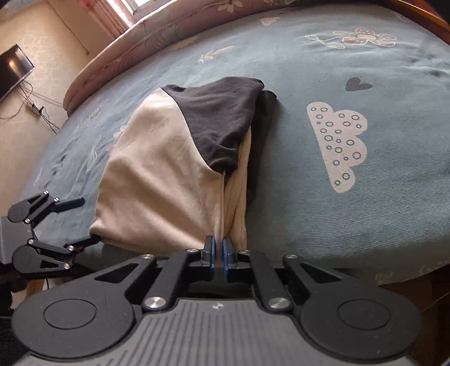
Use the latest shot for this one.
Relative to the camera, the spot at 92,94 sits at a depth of 1086 mm.
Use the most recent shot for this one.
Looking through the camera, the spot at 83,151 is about 526 mm away.
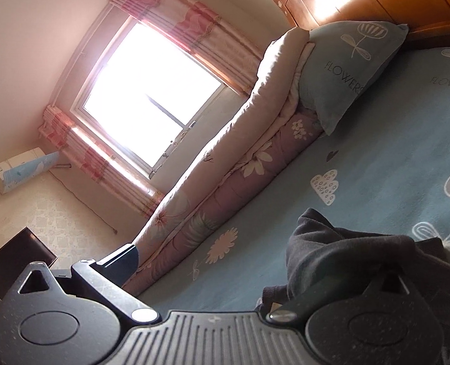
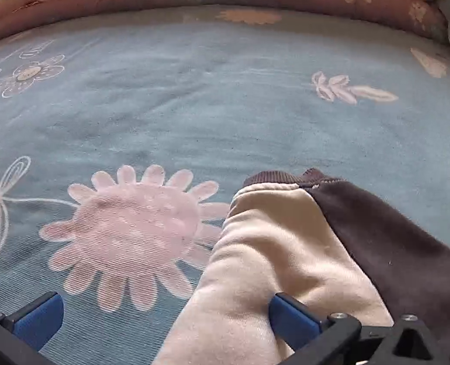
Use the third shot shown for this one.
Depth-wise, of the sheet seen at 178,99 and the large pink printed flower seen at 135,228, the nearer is the large pink printed flower.
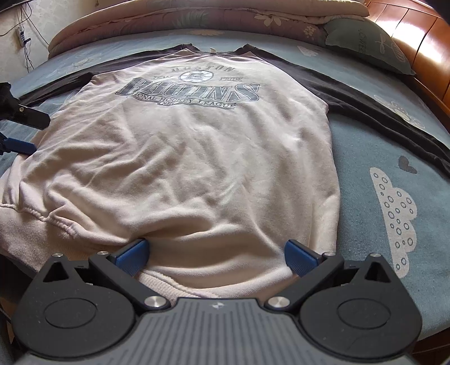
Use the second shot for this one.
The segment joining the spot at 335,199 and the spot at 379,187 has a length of 103 mm.
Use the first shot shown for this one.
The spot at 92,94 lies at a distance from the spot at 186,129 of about 1291 mm.
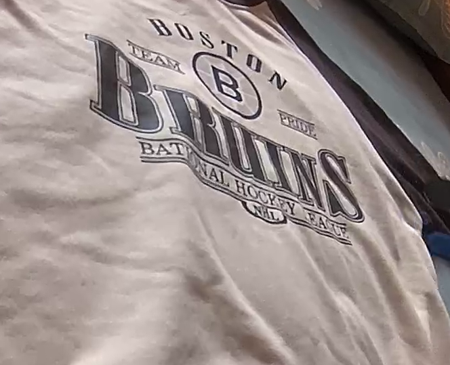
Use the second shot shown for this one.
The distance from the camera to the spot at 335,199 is 423 mm.
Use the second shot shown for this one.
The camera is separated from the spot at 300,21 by 1066 mm.
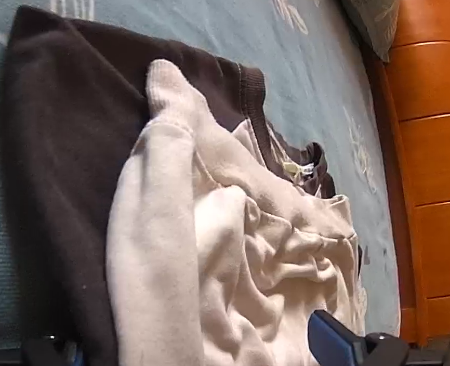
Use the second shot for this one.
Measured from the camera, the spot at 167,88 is 2350 mm away.
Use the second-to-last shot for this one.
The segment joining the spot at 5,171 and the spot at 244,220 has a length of 133 mm.
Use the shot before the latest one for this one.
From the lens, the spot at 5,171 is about 186 mm away.
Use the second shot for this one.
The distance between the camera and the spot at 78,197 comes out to 2459 mm.
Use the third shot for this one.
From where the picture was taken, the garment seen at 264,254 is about 157 mm away.
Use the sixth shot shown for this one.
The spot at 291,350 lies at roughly 228 mm from the camera.
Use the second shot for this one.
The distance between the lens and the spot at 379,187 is 335 mm.
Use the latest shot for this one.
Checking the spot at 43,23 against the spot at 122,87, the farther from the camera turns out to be the spot at 122,87.
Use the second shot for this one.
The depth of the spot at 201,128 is 2419 mm.
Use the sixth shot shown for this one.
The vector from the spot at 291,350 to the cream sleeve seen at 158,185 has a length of 157 mm.
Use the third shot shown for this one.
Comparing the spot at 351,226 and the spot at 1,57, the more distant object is the spot at 1,57.
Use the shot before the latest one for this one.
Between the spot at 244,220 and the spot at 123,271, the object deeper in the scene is the spot at 244,220.
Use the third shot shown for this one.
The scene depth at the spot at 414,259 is 161 mm.
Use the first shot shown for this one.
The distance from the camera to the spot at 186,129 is 231 mm.
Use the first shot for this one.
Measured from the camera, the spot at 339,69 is 257 mm away.
